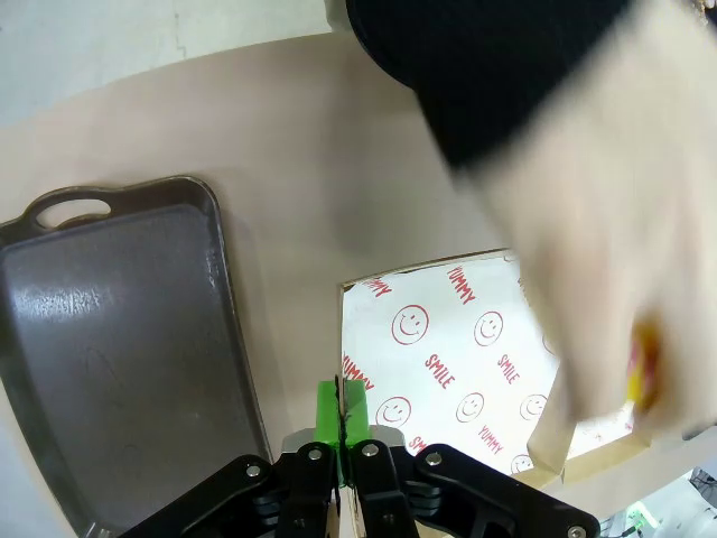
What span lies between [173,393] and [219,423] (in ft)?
0.16

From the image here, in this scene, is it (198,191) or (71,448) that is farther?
(71,448)

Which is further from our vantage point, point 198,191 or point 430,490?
point 198,191

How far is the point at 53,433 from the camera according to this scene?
33.6cm

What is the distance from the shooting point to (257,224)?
321 mm

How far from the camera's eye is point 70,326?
0.32 meters

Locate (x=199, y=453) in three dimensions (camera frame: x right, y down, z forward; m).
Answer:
(-0.146, 0.170, 0.346)

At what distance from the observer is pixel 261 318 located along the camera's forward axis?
1.095 feet

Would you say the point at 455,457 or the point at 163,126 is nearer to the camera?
the point at 455,457

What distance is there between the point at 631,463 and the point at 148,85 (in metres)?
0.69

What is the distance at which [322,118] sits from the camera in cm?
31.0

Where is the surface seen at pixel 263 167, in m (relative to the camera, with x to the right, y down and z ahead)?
(-0.071, -0.088, 0.313)

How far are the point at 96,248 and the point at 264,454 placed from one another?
0.24 metres

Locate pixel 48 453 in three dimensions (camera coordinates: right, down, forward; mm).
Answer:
(-343, 200, 335)

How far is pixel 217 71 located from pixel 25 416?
40.8cm

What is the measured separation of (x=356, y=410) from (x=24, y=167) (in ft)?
1.28

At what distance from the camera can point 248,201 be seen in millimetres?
317

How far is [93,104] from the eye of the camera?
0.951 ft

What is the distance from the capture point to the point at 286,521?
75 millimetres

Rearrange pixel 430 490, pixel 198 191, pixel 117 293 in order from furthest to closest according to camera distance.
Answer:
pixel 117 293
pixel 198 191
pixel 430 490

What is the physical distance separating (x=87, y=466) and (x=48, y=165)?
316mm

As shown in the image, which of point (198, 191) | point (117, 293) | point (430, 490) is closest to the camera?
point (430, 490)

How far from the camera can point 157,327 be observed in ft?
1.06
